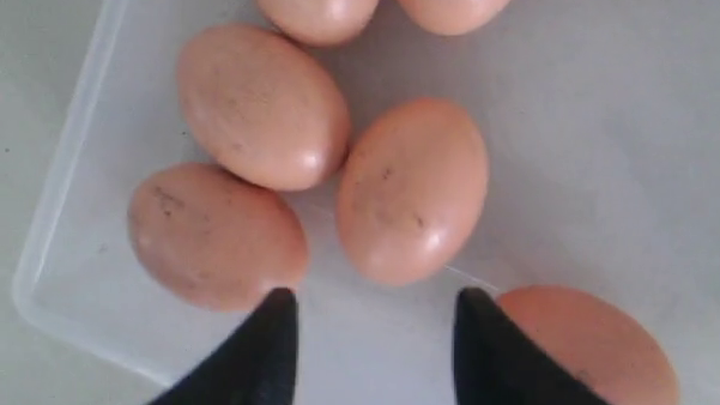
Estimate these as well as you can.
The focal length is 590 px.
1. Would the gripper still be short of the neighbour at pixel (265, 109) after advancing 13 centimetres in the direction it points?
No
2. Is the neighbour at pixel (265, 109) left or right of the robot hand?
Looks like left.
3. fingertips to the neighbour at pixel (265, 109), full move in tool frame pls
Move the gripper 3.1 centimetres to the left, 3.2 centimetres up and 5.6 centimetres forward.
